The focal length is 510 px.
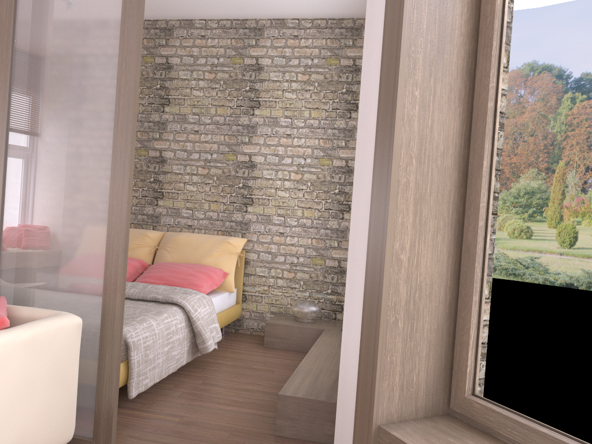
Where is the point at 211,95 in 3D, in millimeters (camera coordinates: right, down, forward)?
(-887, -1323, 5371)

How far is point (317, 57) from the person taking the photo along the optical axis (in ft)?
16.9

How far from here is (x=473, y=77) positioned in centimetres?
212

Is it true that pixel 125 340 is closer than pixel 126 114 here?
No

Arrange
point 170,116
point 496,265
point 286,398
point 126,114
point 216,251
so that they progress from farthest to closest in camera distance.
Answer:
point 170,116, point 216,251, point 286,398, point 126,114, point 496,265

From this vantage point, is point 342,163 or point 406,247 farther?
point 342,163

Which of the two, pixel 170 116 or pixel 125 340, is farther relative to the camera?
pixel 170 116

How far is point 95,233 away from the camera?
2.50 meters

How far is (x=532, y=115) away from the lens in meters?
1.87

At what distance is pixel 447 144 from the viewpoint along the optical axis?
2073 millimetres

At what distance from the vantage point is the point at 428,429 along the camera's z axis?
197cm

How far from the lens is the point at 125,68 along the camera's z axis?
245 cm

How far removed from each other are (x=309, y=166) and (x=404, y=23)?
3.23 m

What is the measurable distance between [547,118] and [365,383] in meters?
1.19

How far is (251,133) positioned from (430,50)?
3.43 metres

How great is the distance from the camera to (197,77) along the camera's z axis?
213 inches

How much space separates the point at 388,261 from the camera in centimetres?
196

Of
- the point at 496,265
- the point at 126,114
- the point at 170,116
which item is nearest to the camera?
the point at 496,265

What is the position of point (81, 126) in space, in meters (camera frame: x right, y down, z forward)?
(-1.05, -0.47, 2.51)

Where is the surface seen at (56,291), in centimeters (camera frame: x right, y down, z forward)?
(-119, 34, 254)

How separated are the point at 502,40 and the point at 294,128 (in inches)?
129

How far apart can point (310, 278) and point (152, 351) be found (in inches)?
84.7

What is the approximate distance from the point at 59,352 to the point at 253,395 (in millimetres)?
1661
